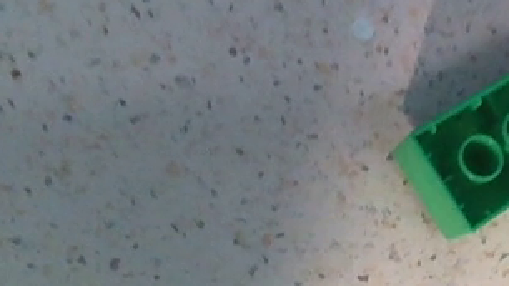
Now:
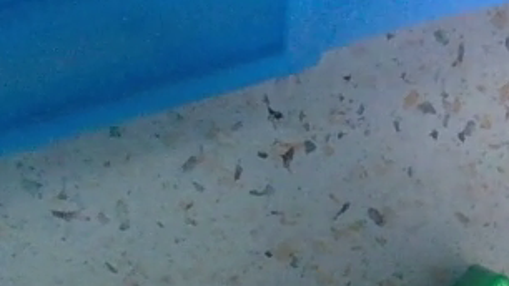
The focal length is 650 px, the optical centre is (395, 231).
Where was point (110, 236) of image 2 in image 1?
out of view
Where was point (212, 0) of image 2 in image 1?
out of view
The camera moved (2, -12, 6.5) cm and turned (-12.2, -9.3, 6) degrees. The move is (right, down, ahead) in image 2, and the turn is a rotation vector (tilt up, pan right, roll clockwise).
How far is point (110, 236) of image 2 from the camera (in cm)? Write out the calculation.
In image 1: out of view, so can't triangulate
Estimated depth ≈ 11.2 cm
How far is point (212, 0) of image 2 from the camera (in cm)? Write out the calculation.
In image 1: out of view, so can't triangulate
Estimated depth ≈ 6.0 cm
